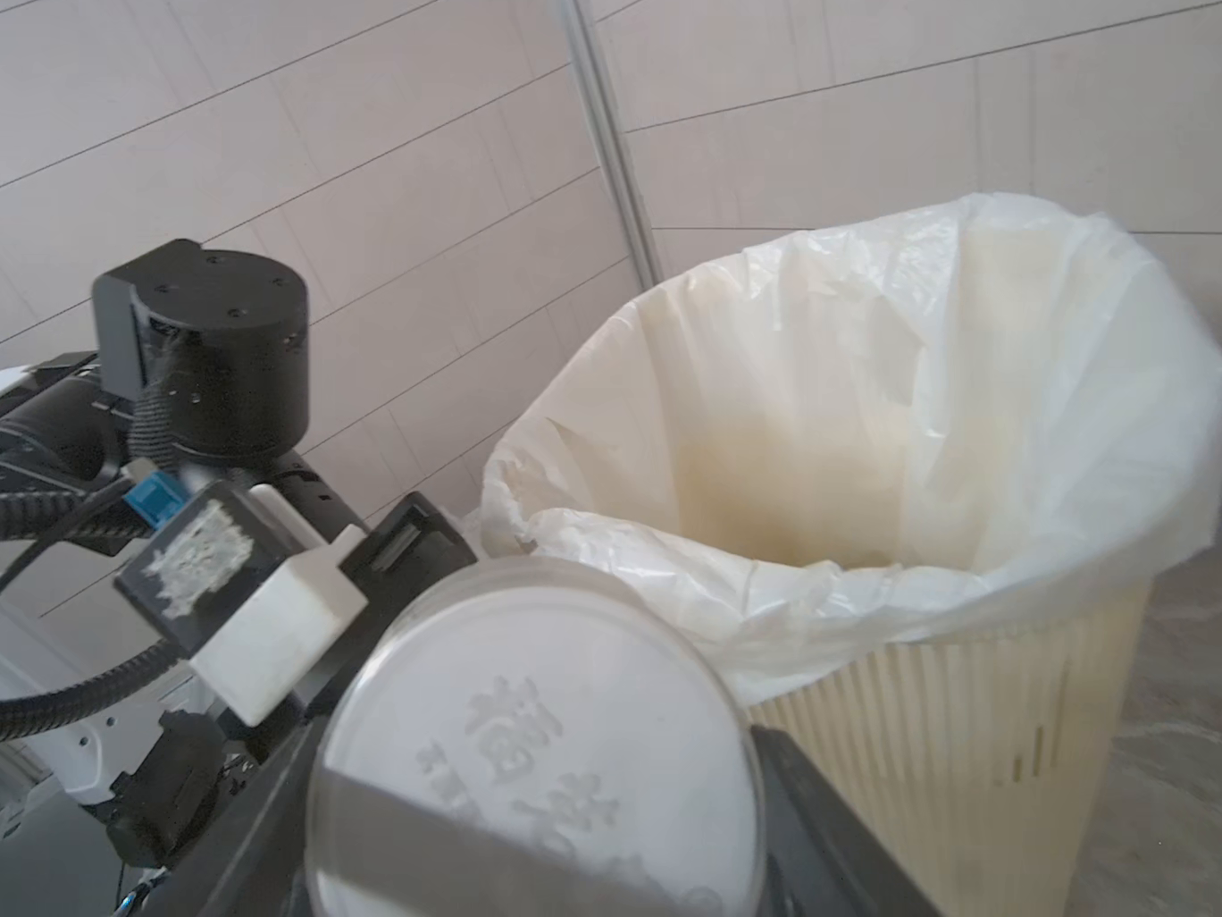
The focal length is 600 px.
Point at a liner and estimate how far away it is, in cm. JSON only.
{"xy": [913, 404], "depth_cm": 34.2}
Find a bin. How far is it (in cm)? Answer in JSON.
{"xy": [960, 774], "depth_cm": 20.2}
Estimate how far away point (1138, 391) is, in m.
0.186
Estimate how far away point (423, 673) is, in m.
0.084
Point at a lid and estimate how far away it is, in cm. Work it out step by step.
Pixel: (534, 736)
Edge pixels: (324, 738), (748, 738)
Size in pixels = 748 - 324 = 424 px
Real size ~ 5.8 cm
Distance = focal length * real size / size in pixels = 600 * 5.8 / 424 = 8.2 cm
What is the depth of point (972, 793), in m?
0.207
